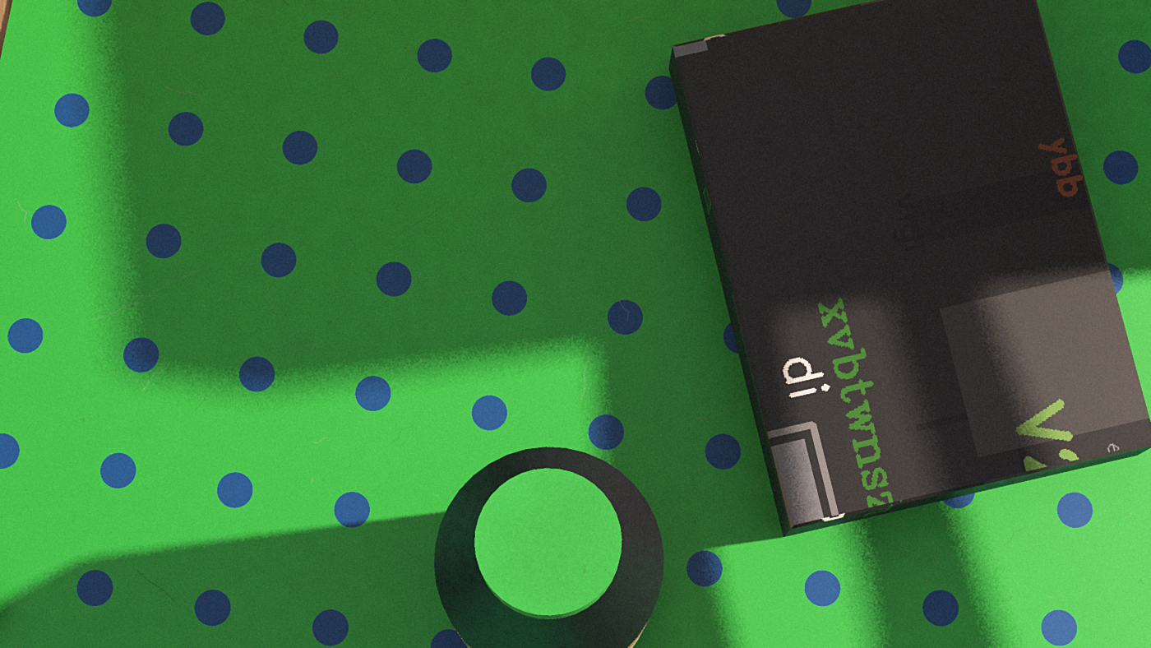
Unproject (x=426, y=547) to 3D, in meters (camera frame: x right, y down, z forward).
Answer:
(-0.039, 0.059, 0.689)

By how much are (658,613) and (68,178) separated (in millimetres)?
197

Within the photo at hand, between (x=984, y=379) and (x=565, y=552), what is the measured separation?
181 mm

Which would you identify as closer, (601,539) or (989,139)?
(601,539)

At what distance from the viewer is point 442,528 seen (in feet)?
1.896

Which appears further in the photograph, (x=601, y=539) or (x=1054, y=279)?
(x=1054, y=279)

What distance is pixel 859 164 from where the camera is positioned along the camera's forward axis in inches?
26.88

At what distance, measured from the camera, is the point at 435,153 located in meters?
0.708

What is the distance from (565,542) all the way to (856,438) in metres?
0.158

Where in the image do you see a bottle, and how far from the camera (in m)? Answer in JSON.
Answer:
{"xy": [548, 554], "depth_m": 0.531}

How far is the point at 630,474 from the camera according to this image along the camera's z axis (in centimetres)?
69.3

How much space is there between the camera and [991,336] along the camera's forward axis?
2.215ft

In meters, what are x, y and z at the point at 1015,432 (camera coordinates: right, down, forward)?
(0.113, 0.028, 0.671)

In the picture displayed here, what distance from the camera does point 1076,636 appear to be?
2.252ft

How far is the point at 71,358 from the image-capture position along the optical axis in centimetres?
69.7

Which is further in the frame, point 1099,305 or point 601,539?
point 1099,305

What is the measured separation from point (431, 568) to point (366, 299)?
0.074 m

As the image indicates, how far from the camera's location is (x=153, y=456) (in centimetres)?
69.3
